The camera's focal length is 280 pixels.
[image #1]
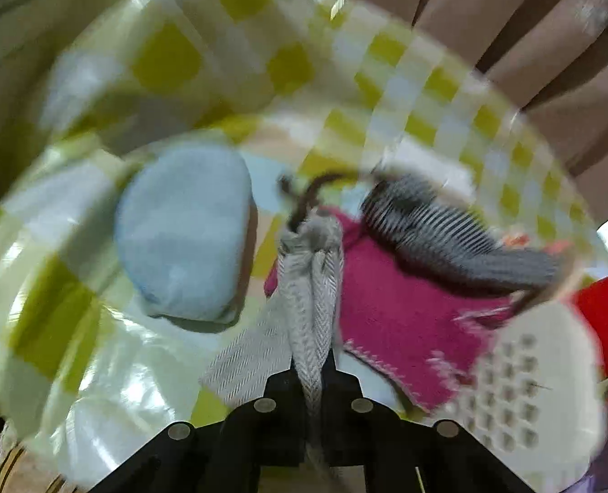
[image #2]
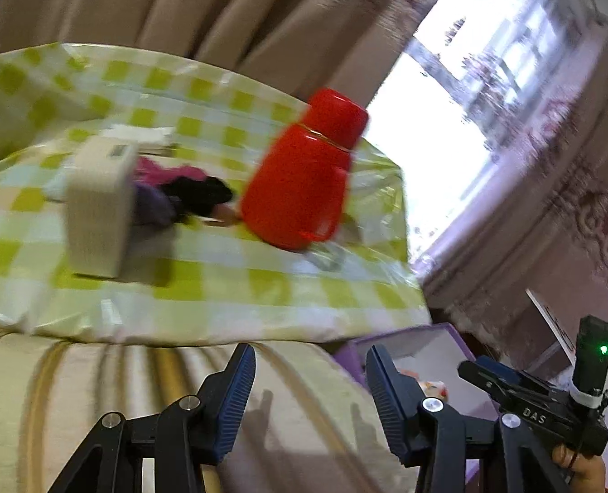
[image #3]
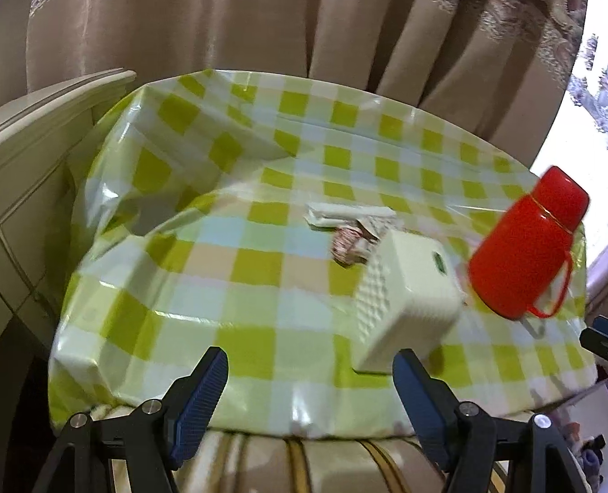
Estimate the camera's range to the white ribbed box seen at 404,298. 17.4 cm
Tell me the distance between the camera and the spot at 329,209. 39.2 cm
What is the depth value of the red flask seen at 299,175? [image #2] 35.1 cm
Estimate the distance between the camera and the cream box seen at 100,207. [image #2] 17.3 cm
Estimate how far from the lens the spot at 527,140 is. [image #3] 54.1 cm
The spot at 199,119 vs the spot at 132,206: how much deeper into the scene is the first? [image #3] 8.1 cm
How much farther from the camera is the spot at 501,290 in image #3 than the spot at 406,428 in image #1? 25.7 cm
